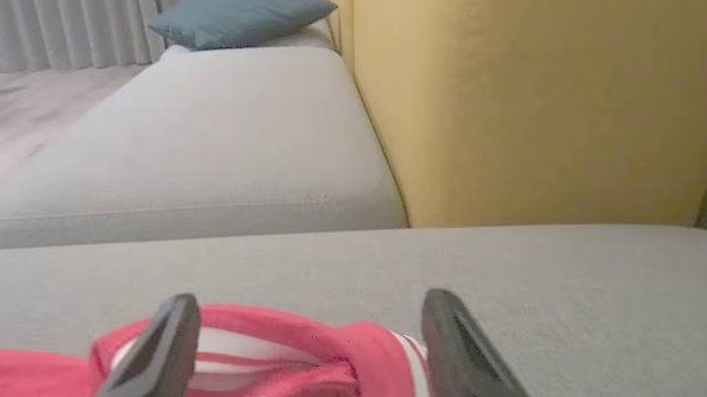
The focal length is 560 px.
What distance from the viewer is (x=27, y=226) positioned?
0.645 metres

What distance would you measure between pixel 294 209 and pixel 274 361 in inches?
18.50

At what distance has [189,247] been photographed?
0.471 meters

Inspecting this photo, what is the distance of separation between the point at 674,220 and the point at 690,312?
0.307m

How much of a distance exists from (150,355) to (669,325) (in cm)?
36.7

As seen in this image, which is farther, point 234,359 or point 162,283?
point 162,283

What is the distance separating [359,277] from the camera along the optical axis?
410 millimetres

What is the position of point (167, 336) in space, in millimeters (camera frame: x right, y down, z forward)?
(-32, 24, 92)

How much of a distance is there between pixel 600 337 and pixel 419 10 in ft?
1.461

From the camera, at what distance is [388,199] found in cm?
72.3

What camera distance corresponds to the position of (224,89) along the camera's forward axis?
3.622ft

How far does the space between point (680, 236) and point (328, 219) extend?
359 mm

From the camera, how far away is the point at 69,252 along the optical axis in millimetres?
469

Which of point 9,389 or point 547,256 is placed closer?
point 9,389

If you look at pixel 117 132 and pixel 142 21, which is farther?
pixel 142 21

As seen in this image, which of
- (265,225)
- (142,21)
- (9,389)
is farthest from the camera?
(142,21)

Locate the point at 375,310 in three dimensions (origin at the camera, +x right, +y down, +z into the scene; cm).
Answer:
(1.4, 7.5, 36.6)

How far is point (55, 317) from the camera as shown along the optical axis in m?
0.360

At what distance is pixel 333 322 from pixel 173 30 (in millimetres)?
1673

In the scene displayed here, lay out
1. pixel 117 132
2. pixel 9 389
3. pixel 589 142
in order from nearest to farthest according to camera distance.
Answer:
pixel 9 389 < pixel 589 142 < pixel 117 132

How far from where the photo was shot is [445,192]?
2.105 ft

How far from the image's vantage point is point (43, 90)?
3065mm

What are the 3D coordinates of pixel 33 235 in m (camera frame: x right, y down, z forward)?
(-0.390, 0.044, 0.640)
